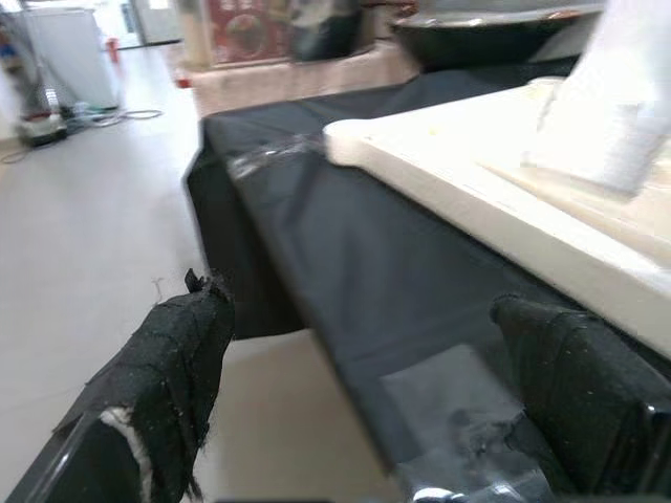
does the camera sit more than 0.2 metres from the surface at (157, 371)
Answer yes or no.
No.
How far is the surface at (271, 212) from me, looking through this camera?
0.393 metres.
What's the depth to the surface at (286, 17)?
0.913 metres.
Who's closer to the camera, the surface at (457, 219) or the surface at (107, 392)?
The surface at (107, 392).
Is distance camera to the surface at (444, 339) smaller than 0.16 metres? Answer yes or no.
No.
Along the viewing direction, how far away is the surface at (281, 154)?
0.496 metres.
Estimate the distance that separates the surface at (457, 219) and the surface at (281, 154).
0.238 metres.
